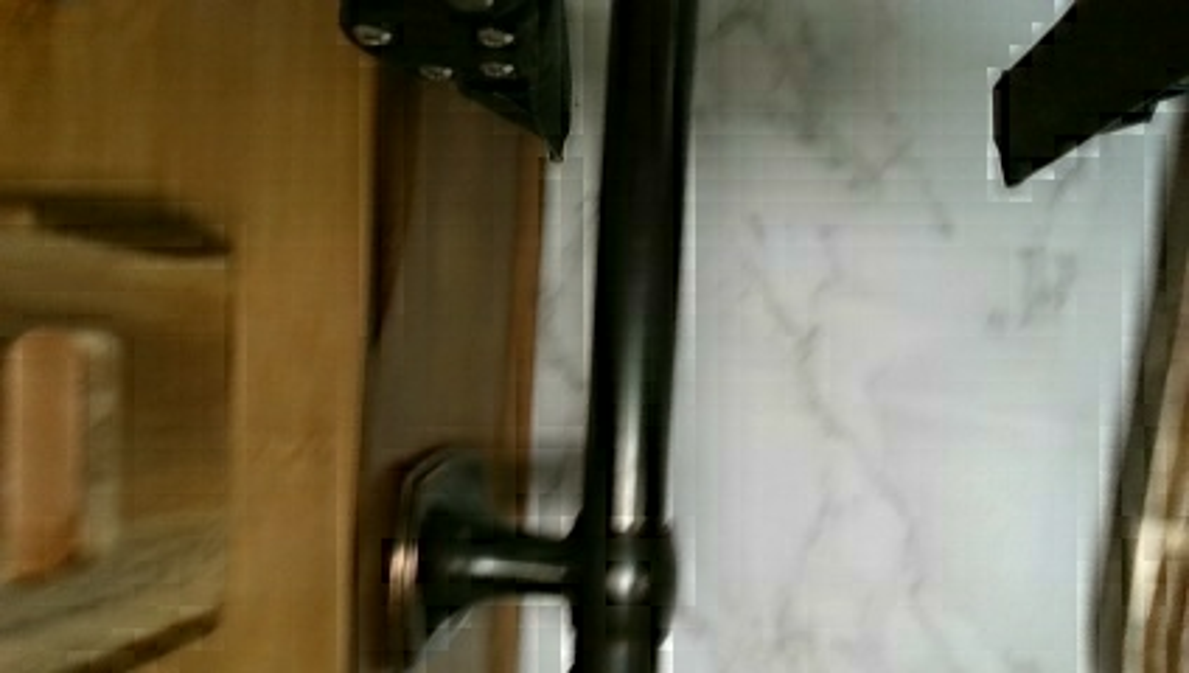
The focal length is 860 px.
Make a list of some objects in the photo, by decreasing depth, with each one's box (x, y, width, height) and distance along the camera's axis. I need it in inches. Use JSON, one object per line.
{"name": "black metal handle", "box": [387, 0, 308, 673], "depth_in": 8.0}
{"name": "wooden drawer", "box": [0, 0, 373, 673], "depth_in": 6.8}

